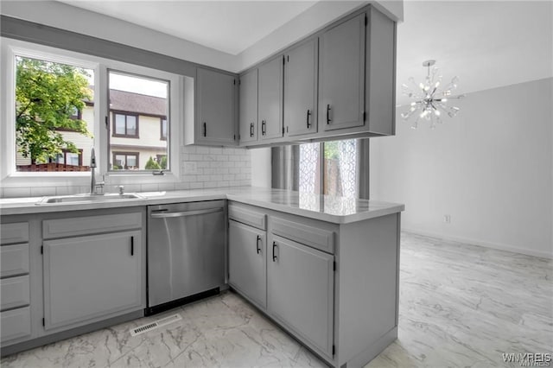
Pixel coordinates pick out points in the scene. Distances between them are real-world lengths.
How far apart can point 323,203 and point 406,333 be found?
1.13 m

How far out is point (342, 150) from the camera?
5066mm

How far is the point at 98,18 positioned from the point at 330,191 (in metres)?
3.99

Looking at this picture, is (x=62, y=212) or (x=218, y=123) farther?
(x=218, y=123)

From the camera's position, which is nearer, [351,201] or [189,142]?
[351,201]

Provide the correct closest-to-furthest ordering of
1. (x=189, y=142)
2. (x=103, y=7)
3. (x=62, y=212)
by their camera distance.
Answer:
(x=62, y=212)
(x=103, y=7)
(x=189, y=142)

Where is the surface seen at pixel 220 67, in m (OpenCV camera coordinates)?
(-0.61, -1.28, 3.05)

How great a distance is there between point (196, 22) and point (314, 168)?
3010mm

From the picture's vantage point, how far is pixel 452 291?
2.73 metres

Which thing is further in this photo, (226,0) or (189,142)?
(189,142)

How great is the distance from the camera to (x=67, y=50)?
7.45ft

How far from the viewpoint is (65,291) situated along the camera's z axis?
188cm

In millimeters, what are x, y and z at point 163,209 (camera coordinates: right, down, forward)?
(-903, 204, 2221)

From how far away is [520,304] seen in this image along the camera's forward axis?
8.13ft

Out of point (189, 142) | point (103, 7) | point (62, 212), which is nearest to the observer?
point (62, 212)

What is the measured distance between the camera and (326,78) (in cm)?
218

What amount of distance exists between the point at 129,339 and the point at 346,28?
2693 millimetres

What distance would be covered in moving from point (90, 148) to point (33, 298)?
134cm

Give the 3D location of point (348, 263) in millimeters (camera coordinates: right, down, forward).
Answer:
(406, 445, 1561)

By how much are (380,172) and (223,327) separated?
4.49m

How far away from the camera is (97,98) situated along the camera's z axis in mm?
2578

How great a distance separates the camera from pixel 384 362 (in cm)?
172

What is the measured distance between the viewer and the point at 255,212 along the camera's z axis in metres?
2.18
